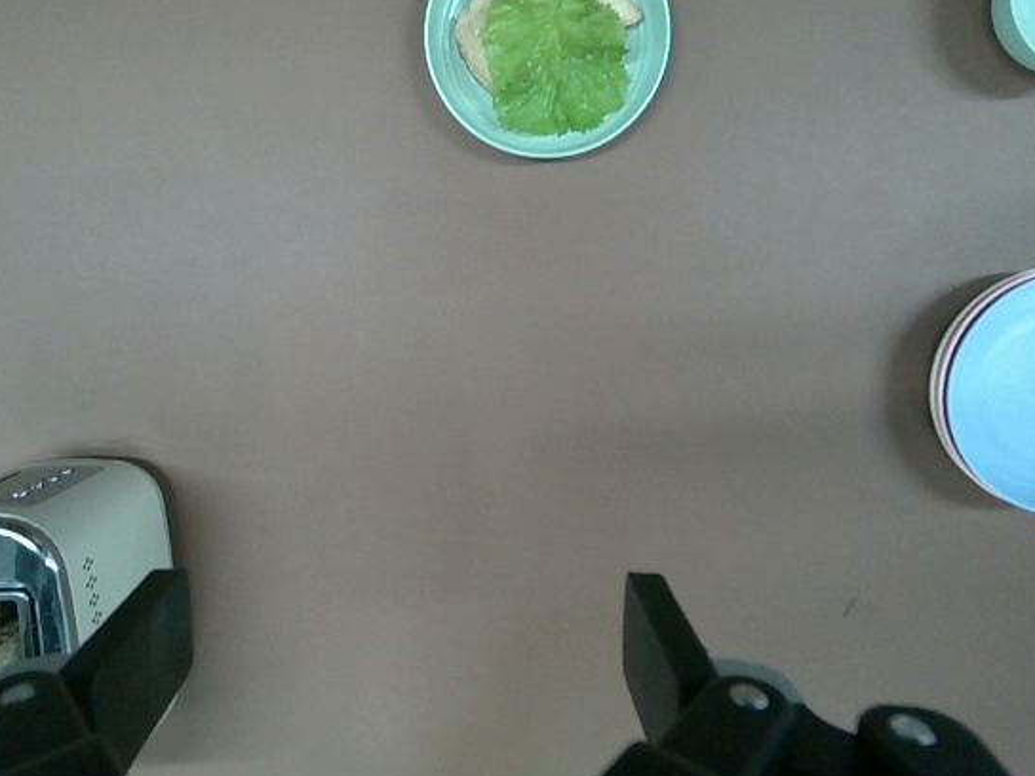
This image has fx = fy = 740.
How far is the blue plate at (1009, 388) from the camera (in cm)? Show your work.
True size ≈ 16.3 cm
Edge pixels: (1000, 299), (1000, 497)
Size in pixels = 497 − 299 = 198 px
Depth = focal length × true size / size in pixels = 740 × 16.3 / 198 = 60.9 cm
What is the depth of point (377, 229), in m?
0.634
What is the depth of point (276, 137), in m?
0.631
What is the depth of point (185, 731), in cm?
67.8
